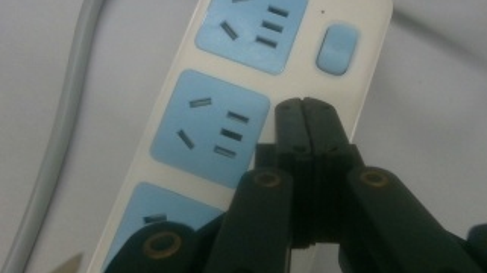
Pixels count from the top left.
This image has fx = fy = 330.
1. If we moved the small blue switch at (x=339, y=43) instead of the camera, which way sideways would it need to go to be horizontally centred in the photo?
left
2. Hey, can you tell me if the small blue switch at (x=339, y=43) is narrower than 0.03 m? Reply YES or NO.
YES
